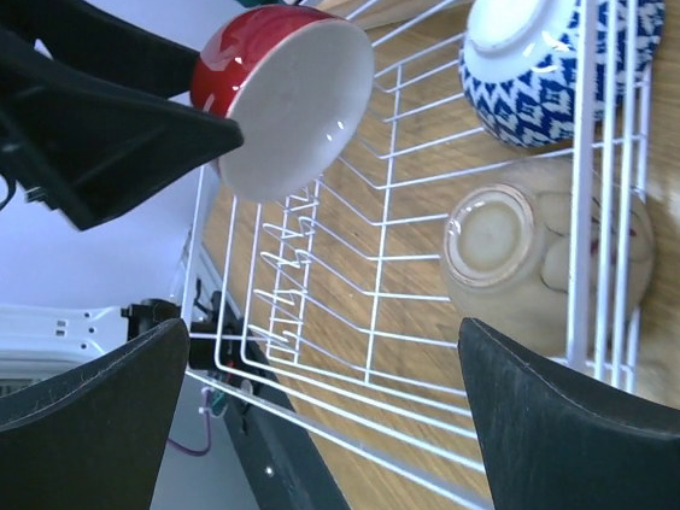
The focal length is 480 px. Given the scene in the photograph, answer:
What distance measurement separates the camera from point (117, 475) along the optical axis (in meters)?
0.101

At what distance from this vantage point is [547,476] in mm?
84

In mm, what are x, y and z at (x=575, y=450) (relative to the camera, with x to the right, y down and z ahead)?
(37, 31, 73)

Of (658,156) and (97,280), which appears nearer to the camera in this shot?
(658,156)

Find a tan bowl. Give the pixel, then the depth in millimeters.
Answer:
(532,258), 216 millimeters

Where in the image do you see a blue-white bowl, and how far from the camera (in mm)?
[556,47], 239 mm

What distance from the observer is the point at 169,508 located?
0.728 metres

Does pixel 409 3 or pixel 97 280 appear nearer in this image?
pixel 409 3

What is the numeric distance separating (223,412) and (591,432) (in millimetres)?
615

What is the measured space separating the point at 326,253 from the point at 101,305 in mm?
544

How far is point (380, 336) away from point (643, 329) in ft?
0.672

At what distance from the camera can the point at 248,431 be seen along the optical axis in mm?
564

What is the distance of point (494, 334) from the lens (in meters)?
0.123

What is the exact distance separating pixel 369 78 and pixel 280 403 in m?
0.366

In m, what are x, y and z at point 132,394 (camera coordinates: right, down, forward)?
(-0.048, 0.033, 0.109)

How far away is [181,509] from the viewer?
2.253 feet

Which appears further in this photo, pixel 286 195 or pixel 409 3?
pixel 409 3

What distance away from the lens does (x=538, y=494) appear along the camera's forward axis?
0.088 metres

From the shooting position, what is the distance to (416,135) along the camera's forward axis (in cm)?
41.1
